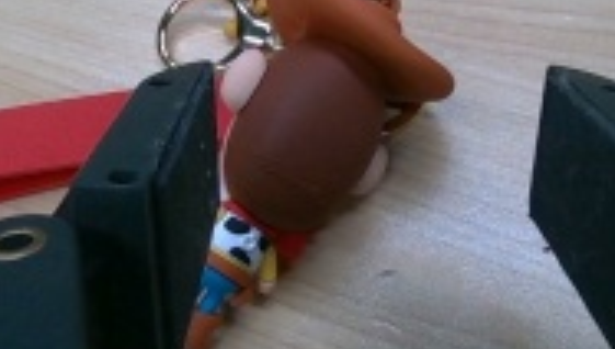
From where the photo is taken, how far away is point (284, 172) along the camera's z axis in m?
0.12

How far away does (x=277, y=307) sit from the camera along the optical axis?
0.444 ft

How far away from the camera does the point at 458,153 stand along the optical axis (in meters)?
0.14

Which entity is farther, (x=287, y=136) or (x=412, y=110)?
(x=412, y=110)

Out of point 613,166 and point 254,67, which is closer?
point 613,166

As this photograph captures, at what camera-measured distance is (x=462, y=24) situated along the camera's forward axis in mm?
160

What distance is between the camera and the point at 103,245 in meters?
0.07

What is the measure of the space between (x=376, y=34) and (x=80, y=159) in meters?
0.07

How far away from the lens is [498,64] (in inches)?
6.04

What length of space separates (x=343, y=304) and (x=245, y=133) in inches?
1.45

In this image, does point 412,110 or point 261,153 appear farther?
point 412,110

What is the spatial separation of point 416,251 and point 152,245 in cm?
7.1

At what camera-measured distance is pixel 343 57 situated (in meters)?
0.13

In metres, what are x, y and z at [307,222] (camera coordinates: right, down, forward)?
(0.000, 0.008, 0.128)

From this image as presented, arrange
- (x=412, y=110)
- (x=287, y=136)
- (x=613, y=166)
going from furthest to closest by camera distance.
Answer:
(x=412, y=110) → (x=287, y=136) → (x=613, y=166)

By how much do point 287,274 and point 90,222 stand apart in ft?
0.22

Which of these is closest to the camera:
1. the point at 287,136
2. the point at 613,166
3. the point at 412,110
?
the point at 613,166

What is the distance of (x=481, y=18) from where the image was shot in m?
0.16

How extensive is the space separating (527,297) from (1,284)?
9.3 cm

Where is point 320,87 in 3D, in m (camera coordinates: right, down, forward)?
(0.002, -0.015, 0.124)

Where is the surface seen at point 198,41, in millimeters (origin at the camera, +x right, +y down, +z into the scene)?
(-26, -32, 170)

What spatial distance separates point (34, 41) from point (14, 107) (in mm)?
20

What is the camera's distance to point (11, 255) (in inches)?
2.68
